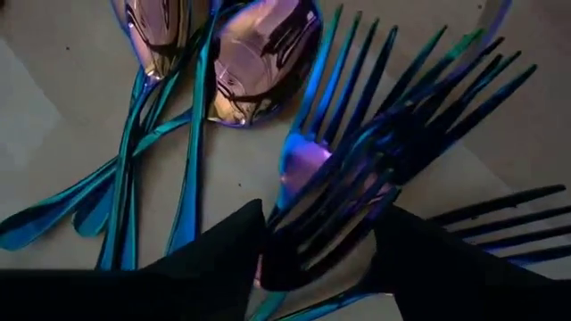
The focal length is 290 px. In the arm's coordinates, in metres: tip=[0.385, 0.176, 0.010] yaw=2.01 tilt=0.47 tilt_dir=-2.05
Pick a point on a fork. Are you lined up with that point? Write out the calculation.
Fork: at (375, 169)
Spot straight below the gripper: (315, 210)
Error right in the image ≈ 0.022 m
Error up in the image ≈ 0.016 m
Image right, in the arm's axes = (cos(yaw), sin(yaw)) = (cos(2.01), sin(2.01)) = (-0.425, 0.905)
Image up, in the arm's axes = (-sin(yaw), cos(yaw)) = (-0.905, -0.425)
Move = error right × image right + error up × image up = 0.022 × (-0.425, 0.905) + 0.016 × (-0.905, -0.425) = (-0.024, 0.013) m
Target = tip + move = (0.385, 0.176) + (-0.024, 0.013) = (0.361, 0.189) m
Length of the move = √((-0.024)² + 0.013²) = 0.027 m
Lined up (within 0.02 m)? 0.027 ≥ 0.02, so no
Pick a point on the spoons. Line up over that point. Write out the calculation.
Spoons: at (260, 53)
Spot straight below the gripper: (315, 210)
Error right in the image ≈ -0.020 m
Error up in the image ≈ 0.060 m
Image right, in the arm's axes = (cos(yaw), sin(yaw)) = (cos(2.01), sin(2.01)) = (-0.425, 0.905)
Image up, in the arm's axes = (-sin(yaw), cos(yaw)) = (-0.905, -0.425)
Move = error right × image right + error up × image up = -0.020 × (-0.425, 0.905) + 0.060 × (-0.905, -0.425) = (-0.046, -0.044) m
Target = tip + move = (0.385, 0.176) + (-0.046, -0.044) = (0.339, 0.132) m
Length of the move = √((-0.046)² + (-0.044)²) = 0.064 m
Lined up before moving (within 0.02 m)? 0.064 ≥ 0.02, so no
